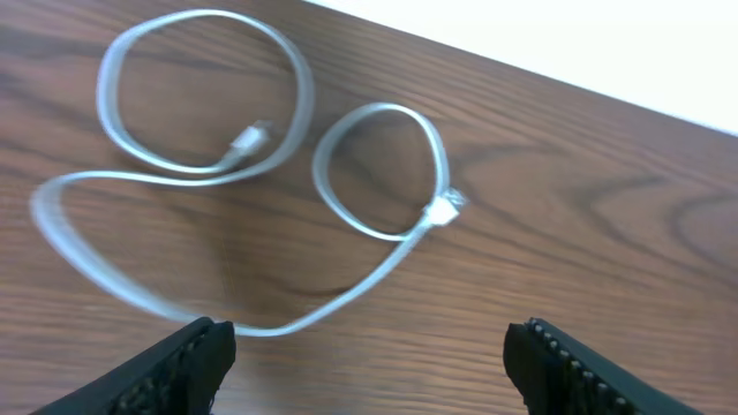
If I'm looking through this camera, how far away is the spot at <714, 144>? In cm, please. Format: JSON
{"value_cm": 35.1}
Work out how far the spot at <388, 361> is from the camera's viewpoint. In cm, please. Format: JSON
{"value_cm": 22.0}
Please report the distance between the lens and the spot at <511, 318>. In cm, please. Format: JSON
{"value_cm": 24.9}
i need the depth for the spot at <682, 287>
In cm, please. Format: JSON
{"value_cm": 29.9}
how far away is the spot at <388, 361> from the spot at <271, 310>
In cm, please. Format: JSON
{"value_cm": 7.4}
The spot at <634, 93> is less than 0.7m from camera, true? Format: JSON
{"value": true}
